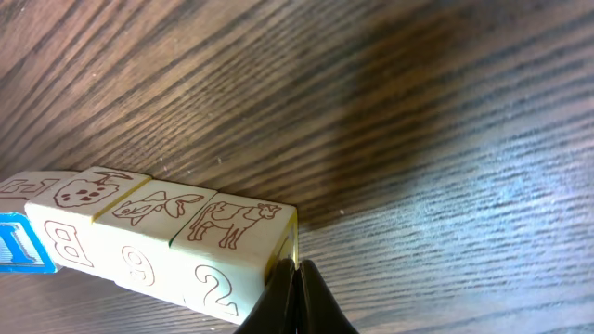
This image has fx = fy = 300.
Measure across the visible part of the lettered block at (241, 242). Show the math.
Real size ≈ 4.4 cm
Opposite edges: (186, 303), (278, 203)
Size in the image = √((278 − 186)² + (303 − 203)²) = 136 px
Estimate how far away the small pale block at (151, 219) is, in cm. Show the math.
Real size ≈ 3.9 cm
Opposite edges: (131, 289), (162, 181)
Size in the image = √((162 − 131)² + (289 − 181)²) = 112 px
Depth = focal length × real size / size in the image = 300 × 3.9 / 112 = 10.4 cm
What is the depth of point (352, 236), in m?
0.102
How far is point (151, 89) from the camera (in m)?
0.100
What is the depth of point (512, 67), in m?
0.067
